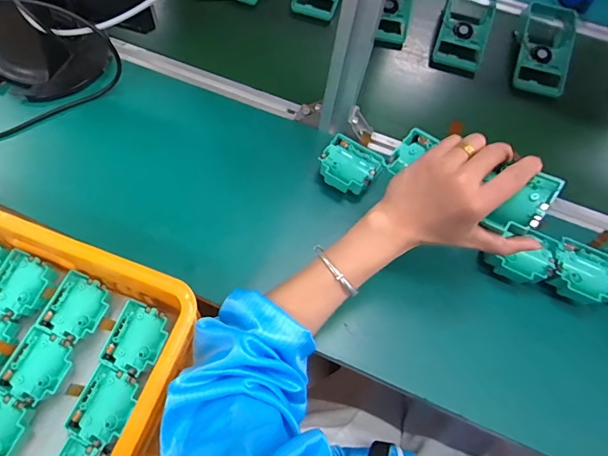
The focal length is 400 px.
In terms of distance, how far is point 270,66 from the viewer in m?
0.83

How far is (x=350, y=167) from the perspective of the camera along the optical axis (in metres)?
0.54

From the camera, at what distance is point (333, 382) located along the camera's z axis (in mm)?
660

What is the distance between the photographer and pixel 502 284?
513 millimetres

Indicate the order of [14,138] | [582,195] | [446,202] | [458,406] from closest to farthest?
[446,202] < [458,406] < [14,138] < [582,195]

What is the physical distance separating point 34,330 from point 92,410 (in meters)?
0.12

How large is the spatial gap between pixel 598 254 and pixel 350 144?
0.33m

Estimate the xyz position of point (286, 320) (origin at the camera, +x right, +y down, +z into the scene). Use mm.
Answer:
(-17, 87, 375)

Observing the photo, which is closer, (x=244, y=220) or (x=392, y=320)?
(x=392, y=320)

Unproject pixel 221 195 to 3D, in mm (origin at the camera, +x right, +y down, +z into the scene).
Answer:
(-120, -48, 570)

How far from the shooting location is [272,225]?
56.7 cm

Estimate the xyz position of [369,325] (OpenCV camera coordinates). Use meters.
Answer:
(0.076, 0.115, 0.476)

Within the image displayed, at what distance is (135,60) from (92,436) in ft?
1.73

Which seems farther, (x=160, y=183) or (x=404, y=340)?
(x=160, y=183)

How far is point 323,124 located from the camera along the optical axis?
23.47 inches

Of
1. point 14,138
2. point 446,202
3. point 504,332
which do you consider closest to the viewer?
point 446,202

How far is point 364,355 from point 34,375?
1.231 ft

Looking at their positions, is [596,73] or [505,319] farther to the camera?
[596,73]

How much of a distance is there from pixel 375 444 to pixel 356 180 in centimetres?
34.9

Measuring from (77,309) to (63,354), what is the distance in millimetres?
51

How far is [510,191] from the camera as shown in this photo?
35.9cm

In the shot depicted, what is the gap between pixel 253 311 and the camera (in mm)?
381

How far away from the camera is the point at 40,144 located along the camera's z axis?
549 millimetres
